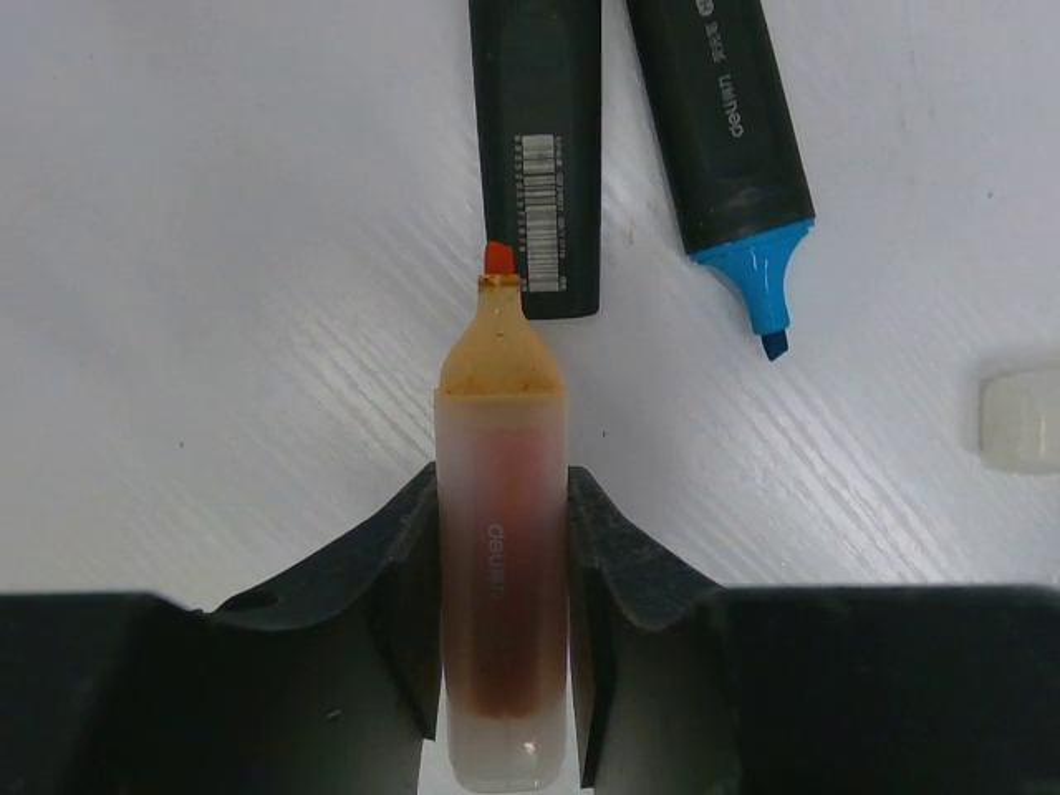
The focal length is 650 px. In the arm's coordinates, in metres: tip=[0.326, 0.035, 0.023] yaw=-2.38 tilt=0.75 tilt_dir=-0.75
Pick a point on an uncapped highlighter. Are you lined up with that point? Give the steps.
Uncapped highlighter: pixel (502, 431)
Going straight down, the gripper lands at: (509, 477)
Gap right in the image: about 0.002 m
Gap up in the image: about 0.017 m
Image right, in the arm's axes = (cos(yaw), sin(yaw)) = (cos(-2.38), sin(-2.38)) = (-0.724, -0.690)
Image up, in the arm's axes = (-sin(yaw), cos(yaw)) = (0.690, -0.724)
Move = gap right * image right + gap up * image up = 0.002 * (-0.724, -0.690) + 0.017 * (0.690, -0.724) = (0.010, -0.014) m
Target = tip + move = (0.326, 0.035) + (0.010, -0.014) = (0.336, 0.021) m
Distance to move = sqrt(0.010^2 + (-0.014)^2) = 0.017 m
Lined up (within 0.02 m)? 0.017 < 0.02, so yes
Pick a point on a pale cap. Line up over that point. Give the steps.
Pale cap: pixel (1019, 418)
Going straight down, the gripper lands at: (509, 477)
Gap right in the image: about 0.113 m
Gap up in the image: about 0.014 m
Image right, in the arm's axes = (cos(yaw), sin(yaw)) = (cos(-2.38), sin(-2.38)) = (-0.724, -0.690)
Image up, in the arm's axes = (-sin(yaw), cos(yaw)) = (0.690, -0.724)
Move = gap right * image right + gap up * image up = 0.113 * (-0.724, -0.690) + 0.014 * (0.690, -0.724) = (-0.072, -0.088) m
Target = tip + move = (0.326, 0.035) + (-0.072, -0.088) = (0.254, -0.053) m
Distance to move = sqrt((-0.072)^2 + (-0.088)^2) = 0.114 m
Lined up already (within 0.02 m)? 0.114 >= 0.02, so no
